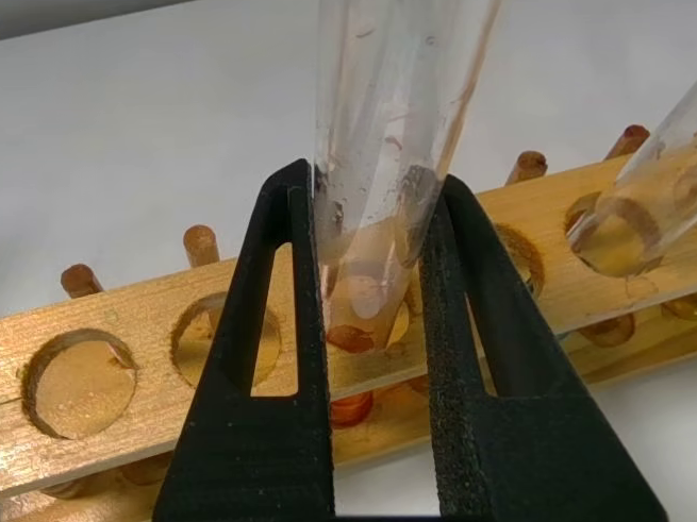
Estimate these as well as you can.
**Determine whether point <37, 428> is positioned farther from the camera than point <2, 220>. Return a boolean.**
false

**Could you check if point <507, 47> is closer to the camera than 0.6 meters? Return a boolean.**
true

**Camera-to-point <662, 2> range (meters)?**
It's roughly 0.319 meters from the lens.

